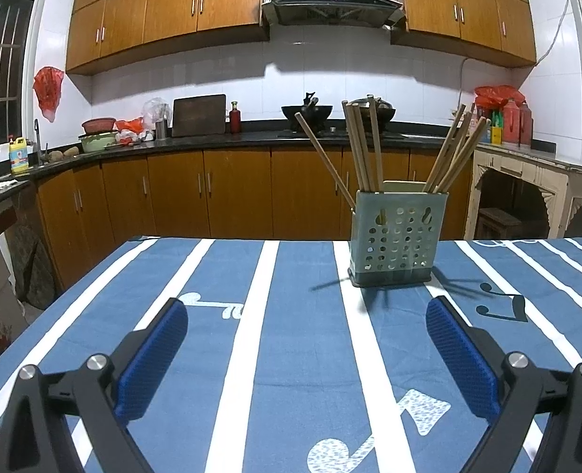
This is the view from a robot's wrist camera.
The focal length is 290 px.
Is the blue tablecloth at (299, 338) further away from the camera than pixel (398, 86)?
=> No
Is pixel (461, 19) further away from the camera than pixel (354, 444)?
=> Yes
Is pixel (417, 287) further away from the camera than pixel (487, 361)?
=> Yes
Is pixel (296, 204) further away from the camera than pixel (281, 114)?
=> No
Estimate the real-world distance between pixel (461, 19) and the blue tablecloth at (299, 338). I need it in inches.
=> 81.1 inches
